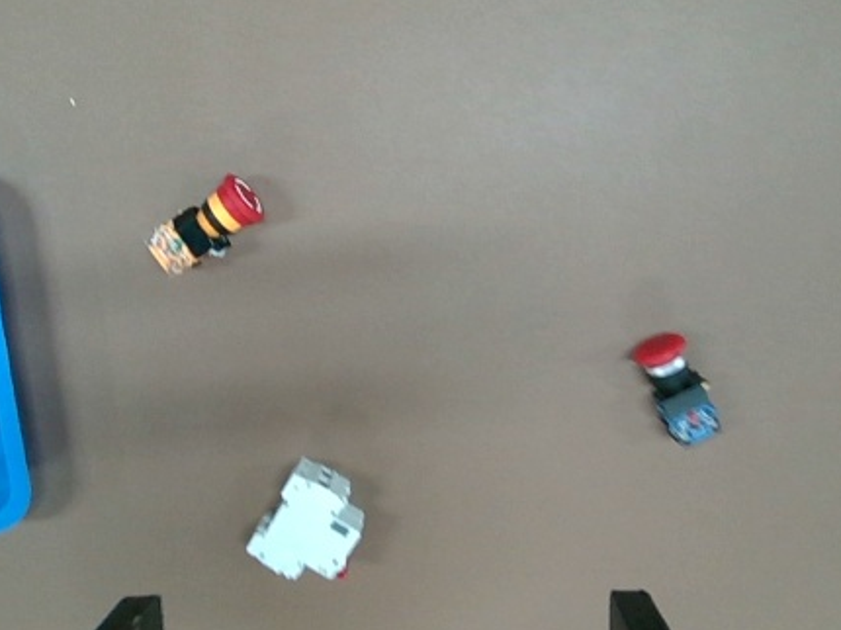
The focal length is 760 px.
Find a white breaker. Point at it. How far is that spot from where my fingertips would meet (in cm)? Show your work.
Where the fingertips would meet: pixel (386, 607), depth ≈ 16.4 cm
White breaker: pixel (306, 523), depth ≈ 55.6 cm
Forward = object depth − fingertip depth = 55.6 − 16.4 = 39.2 cm
Right of the fingertips ≈ -8.5 cm
Down from the fingertips ≈ 8.1 cm
Total distance = √(forward² + right² + down²) = √(39.2² + (-8.5)² + 8.1²) = 40.9 cm
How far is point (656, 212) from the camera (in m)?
0.541
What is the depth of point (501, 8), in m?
0.513
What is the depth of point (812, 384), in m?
0.568
